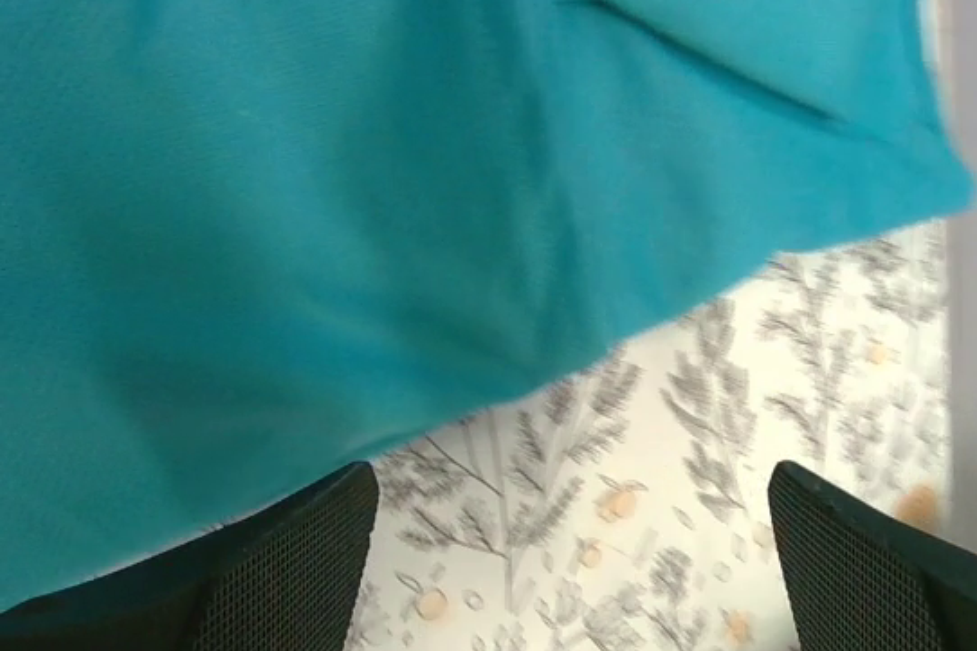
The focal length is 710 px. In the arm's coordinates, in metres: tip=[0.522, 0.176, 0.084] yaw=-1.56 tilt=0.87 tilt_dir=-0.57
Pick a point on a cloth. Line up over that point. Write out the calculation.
Cloth: pixel (337, 197)
Spot straight below the gripper: (455, 423)
Offset right in the image ≈ -0.031 m
Offset up in the image ≈ 0.059 m
Image right, in the arm's axes = (cos(yaw), sin(yaw)) = (cos(-1.56), sin(-1.56)) = (0.011, -1.000)
Image up, in the arm's axes = (-sin(yaw), cos(yaw)) = (1.000, 0.011)
Move = offset right · image right + offset up · image up = -0.031 · (0.011, -1.000) + 0.059 · (1.000, 0.011) = (0.059, 0.032) m
Goal = tip + move = (0.522, 0.176) + (0.059, 0.032) = (0.581, 0.208) m
Length of the move = √(0.059² + 0.032²) = 0.067 m
Already lined up (within 0.02 m)? 0.067 ≥ 0.02, so no
